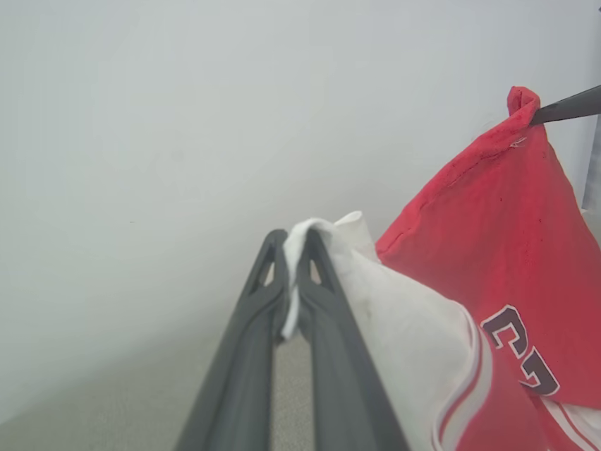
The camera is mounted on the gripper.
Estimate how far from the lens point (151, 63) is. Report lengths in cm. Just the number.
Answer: 52.7
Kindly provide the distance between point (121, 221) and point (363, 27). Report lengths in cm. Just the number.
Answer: 55.2
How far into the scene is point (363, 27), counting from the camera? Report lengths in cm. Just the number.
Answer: 62.2
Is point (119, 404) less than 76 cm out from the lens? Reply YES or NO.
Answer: YES.
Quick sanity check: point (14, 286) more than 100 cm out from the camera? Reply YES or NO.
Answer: NO.
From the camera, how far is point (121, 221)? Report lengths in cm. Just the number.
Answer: 59.2
